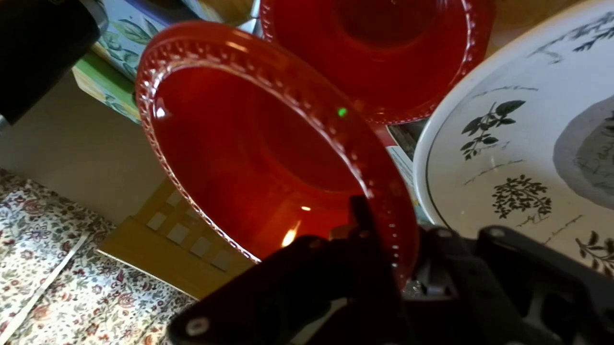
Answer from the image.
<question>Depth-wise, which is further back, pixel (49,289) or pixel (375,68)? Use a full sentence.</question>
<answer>Comparing pixel (375,68) and pixel (49,289), the more distant object is pixel (49,289).</answer>
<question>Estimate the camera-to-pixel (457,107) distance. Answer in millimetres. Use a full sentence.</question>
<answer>Measured from the camera, pixel (457,107) is 200 millimetres away.</answer>
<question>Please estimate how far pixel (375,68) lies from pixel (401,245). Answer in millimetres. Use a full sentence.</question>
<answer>The 3D distance between pixel (375,68) and pixel (401,245) comes to 166 millimetres.</answer>
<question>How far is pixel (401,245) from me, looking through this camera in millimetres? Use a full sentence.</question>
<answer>The z-distance from the camera to pixel (401,245) is 122 millimetres.</answer>
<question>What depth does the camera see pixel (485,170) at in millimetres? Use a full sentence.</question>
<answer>The distance from the camera to pixel (485,170) is 284 millimetres.</answer>
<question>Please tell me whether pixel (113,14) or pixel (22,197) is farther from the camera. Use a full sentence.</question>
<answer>Checking pixel (113,14) against pixel (22,197), the farther from the camera turns out to be pixel (22,197).</answer>
